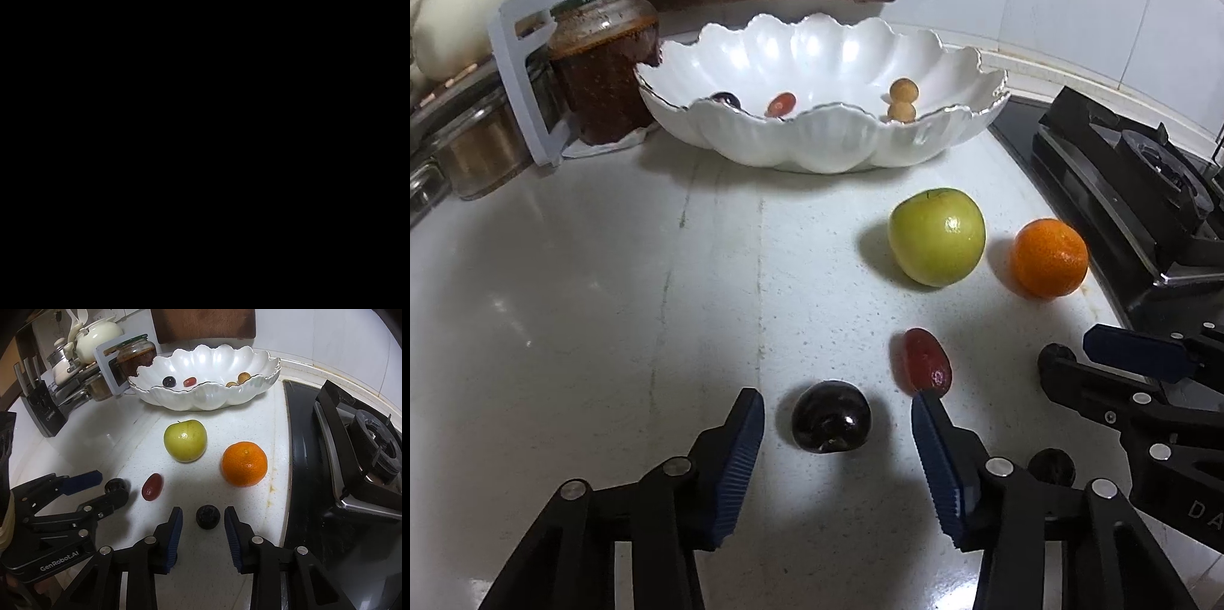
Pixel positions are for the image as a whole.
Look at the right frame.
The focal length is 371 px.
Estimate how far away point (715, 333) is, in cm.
16.3
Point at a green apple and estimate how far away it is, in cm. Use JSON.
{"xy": [935, 237], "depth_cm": 15.4}
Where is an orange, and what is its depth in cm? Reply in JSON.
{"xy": [1049, 257], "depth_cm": 16.4}
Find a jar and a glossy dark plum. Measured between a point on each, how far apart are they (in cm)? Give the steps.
Jar: pixel (603, 68), depth ≈ 20.3 cm
Glossy dark plum: pixel (831, 426), depth ≈ 12.1 cm
Gap across the image ≈ 28.8 cm
Depth gap = 20.3 − 12.1 = 8.2 cm
Total distance = √(gap across the image² + depth gap²) = √(28.8² + 8.2²) = 29.9 cm
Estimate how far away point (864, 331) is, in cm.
16.7
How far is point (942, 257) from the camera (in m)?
0.16
